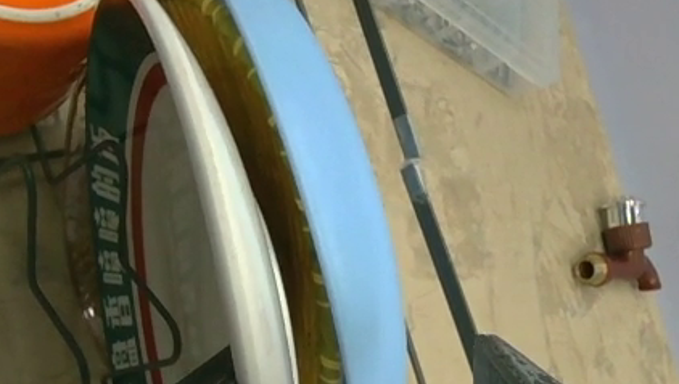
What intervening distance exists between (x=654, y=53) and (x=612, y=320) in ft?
0.816

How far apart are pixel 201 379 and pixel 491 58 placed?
450 millimetres

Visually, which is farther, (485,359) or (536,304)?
(536,304)

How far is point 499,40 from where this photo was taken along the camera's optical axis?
0.514m

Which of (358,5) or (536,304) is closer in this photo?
(358,5)

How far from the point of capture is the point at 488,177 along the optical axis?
1.703 ft

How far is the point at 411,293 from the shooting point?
0.438 meters

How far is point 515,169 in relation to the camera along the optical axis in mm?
545

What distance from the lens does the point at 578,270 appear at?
0.553 meters

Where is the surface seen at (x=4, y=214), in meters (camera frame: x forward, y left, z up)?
(0.300, 0.140, -0.009)

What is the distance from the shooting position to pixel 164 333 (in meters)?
0.253

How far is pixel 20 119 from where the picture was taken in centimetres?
26.6

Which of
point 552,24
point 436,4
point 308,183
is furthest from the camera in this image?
point 552,24

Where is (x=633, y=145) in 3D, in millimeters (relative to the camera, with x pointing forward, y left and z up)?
(642, -278, 44)

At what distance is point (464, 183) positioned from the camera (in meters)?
0.499

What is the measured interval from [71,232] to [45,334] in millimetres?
44

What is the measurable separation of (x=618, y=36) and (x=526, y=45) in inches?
6.67

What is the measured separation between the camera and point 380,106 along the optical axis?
0.465m

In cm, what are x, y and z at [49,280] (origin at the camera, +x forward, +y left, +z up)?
(30.5, 12.3, -3.7)

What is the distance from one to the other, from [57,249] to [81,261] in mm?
12

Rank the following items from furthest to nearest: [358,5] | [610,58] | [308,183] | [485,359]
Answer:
[610,58]
[358,5]
[308,183]
[485,359]

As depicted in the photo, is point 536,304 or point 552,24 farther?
point 552,24

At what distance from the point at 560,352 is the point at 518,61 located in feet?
0.730
